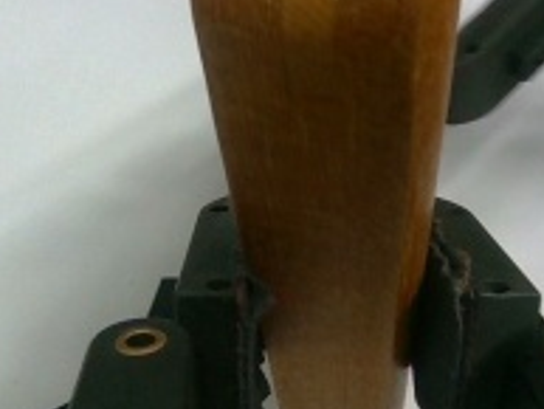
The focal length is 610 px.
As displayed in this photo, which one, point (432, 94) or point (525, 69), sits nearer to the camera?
point (432, 94)

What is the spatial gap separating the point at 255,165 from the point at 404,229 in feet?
0.062

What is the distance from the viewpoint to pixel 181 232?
0.775ft

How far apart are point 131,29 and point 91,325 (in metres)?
0.171

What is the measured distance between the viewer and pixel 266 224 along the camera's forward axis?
76 millimetres

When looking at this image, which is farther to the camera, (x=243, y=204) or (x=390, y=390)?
(x=390, y=390)

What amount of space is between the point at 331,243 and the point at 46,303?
0.162 meters

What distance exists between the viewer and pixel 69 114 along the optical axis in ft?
0.889

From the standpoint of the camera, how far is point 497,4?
5.65 inches

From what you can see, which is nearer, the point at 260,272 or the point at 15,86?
the point at 260,272

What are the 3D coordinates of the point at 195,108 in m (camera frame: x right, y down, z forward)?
(-0.035, -0.044, 0.282)

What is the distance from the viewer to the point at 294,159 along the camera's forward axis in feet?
0.221

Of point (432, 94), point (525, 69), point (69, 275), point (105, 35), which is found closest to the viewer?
point (432, 94)

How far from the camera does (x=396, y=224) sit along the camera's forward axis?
0.231 feet

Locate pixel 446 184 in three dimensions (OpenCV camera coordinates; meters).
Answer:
(0.077, -0.008, 0.270)

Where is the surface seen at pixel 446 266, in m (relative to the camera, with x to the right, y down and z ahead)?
(0.023, 0.008, 0.082)

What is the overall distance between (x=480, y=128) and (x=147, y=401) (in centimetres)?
26.8

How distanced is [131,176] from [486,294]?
198mm

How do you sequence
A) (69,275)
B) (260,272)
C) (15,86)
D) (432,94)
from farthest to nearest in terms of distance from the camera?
1. (15,86)
2. (69,275)
3. (260,272)
4. (432,94)

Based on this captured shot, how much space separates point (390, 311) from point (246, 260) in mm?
20

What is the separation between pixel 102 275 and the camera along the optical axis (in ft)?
0.720

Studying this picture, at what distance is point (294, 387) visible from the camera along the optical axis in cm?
9.8

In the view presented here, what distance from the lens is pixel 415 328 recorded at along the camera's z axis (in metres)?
0.090
